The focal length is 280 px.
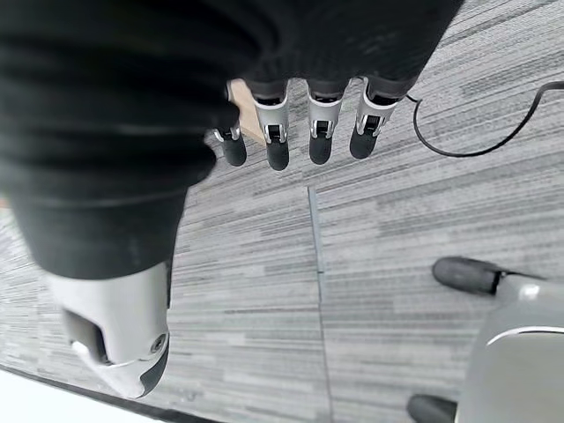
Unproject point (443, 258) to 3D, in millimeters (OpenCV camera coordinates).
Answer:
(347, 66, 547)

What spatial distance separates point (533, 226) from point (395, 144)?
11.14 inches

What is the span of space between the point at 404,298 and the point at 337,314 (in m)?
0.154

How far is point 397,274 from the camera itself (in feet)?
1.961

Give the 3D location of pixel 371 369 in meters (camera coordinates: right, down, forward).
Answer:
(0.231, 0.322, 0.617)

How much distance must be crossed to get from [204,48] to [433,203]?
61.5 centimetres

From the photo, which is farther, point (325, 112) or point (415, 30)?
point (325, 112)

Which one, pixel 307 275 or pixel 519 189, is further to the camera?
pixel 307 275

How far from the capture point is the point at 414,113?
1.911 feet

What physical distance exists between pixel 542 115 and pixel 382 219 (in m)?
0.317

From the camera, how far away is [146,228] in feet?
0.178

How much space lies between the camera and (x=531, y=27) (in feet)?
1.568

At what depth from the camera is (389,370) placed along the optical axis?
59.8cm

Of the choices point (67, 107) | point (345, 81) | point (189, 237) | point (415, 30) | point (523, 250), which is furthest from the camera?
point (189, 237)

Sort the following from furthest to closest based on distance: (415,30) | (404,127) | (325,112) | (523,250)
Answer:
(404,127) > (523,250) > (325,112) > (415,30)

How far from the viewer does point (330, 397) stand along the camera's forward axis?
660 millimetres

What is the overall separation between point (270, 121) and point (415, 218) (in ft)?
1.756

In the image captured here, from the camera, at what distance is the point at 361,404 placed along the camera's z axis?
2.041 ft

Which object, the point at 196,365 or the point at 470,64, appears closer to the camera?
the point at 470,64

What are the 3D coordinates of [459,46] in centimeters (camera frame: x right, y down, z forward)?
(37.8, -35.1, 54.2)

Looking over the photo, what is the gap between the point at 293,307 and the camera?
73.0 cm

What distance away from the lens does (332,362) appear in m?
0.664

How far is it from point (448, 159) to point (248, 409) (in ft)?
2.612
